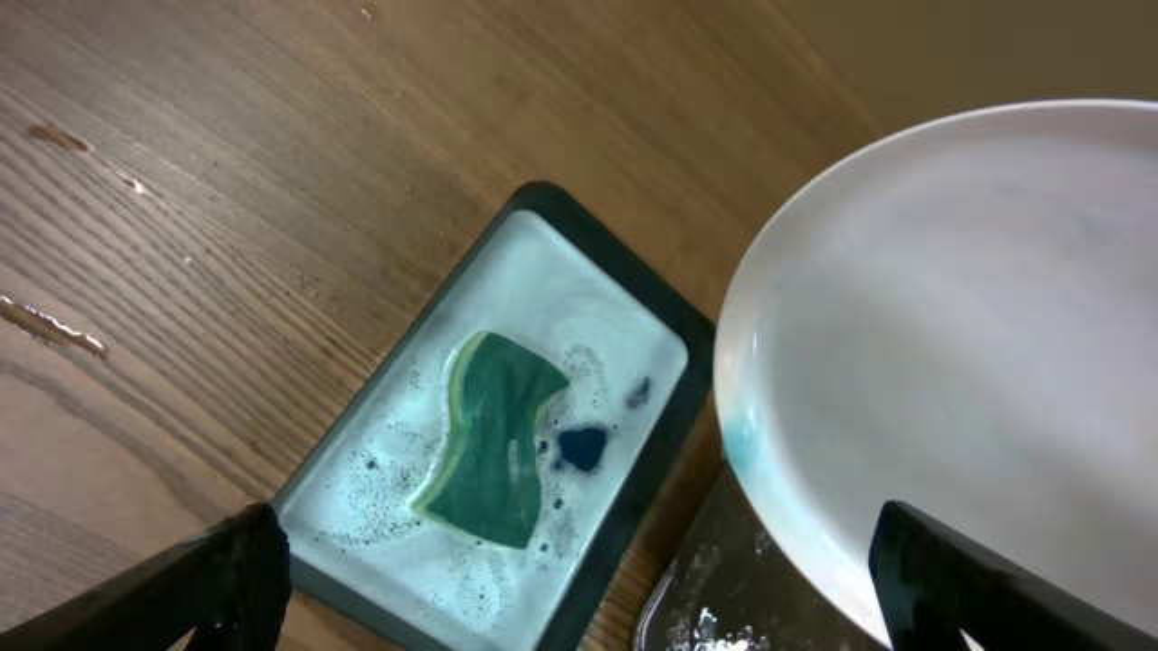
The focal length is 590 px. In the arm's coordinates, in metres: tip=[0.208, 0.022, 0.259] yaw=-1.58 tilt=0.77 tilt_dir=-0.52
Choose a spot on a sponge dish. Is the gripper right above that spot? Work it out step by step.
Sponge dish: pixel (362, 489)
Spot straight below the gripper: (372, 469)
Error right in the picture ~ -0.005 m
Error up in the picture ~ -0.010 m
Picture right, in the arm's axes = (cos(yaw), sin(yaw)) = (cos(-1.58), sin(-1.58)) = (-0.009, -1.000)
Picture up, in the arm's axes = (-sin(yaw), cos(yaw)) = (1.000, -0.009)
Move = error right * picture right + error up * picture up = -0.005 * (-0.009, -1.000) + (-0.010) * (1.000, -0.009) = (-0.010, 0.005) m
Goal = tip + move = (0.208, 0.022) + (-0.010, 0.005) = (0.198, 0.027) m
Length of the move = sqrt((-0.010)**2 + 0.005**2) = 0.011 m
Lined up (within 0.02 m)? 0.011 < 0.02, so yes
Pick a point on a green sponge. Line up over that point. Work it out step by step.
Green sponge: pixel (489, 434)
Spot straight below the gripper: (372, 469)
Error right in the picture ~ 0.066 m
Error up in the picture ~ 0.021 m
Picture right, in the arm's axes = (cos(yaw), sin(yaw)) = (cos(-1.58), sin(-1.58)) = (-0.009, -1.000)
Picture up, in the arm's axes = (-sin(yaw), cos(yaw)) = (1.000, -0.009)
Move = error right * picture right + error up * picture up = 0.066 * (-0.009, -1.000) + 0.021 * (1.000, -0.009) = (0.020, -0.066) m
Goal = tip + move = (0.208, 0.022) + (0.020, -0.066) = (0.228, -0.044) m
Length of the move = sqrt(0.020**2 + (-0.066)**2) = 0.069 m
Lined up before moving (within 0.02 m)? 0.069 >= 0.02, so no
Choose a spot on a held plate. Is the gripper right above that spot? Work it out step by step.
Held plate: pixel (979, 344)
Spot straight below the gripper: (372, 469)
Error right in the picture ~ 0.154 m
Error up in the picture ~ 0.047 m
Picture right, in the arm's axes = (cos(yaw), sin(yaw)) = (cos(-1.58), sin(-1.58)) = (-0.009, -1.000)
Picture up, in the arm's axes = (-sin(yaw), cos(yaw)) = (1.000, -0.009)
Move = error right * picture right + error up * picture up = 0.154 * (-0.009, -1.000) + 0.047 * (1.000, -0.009) = (0.046, -0.154) m
Goal = tip + move = (0.208, 0.022) + (0.046, -0.154) = (0.254, -0.132) m
Length of the move = sqrt(0.046**2 + (-0.154)**2) = 0.161 m
Lined up (within 0.02 m)? 0.161 >= 0.02, so no
